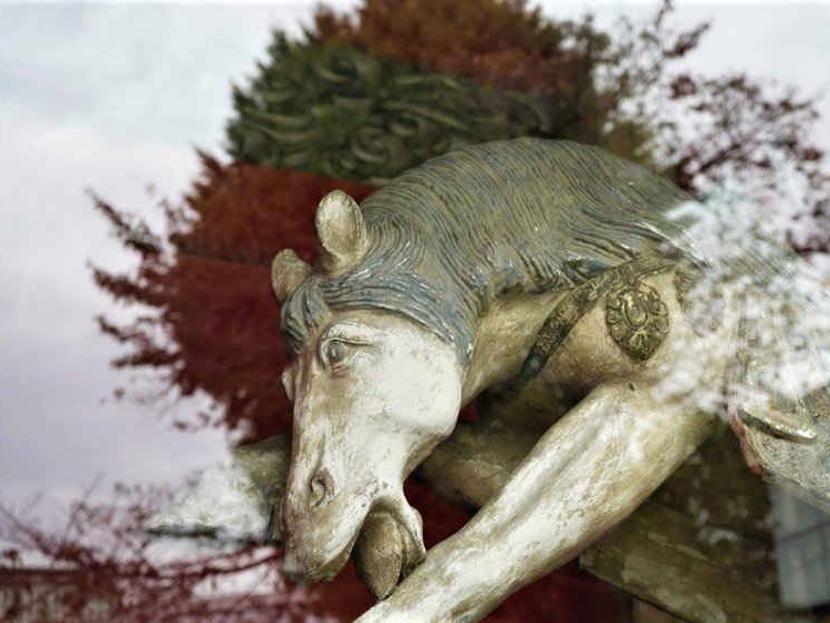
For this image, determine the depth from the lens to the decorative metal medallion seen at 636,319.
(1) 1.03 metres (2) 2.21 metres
2
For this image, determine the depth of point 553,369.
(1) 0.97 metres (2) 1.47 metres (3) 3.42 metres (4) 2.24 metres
4
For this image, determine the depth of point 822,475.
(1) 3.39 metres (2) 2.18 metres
2
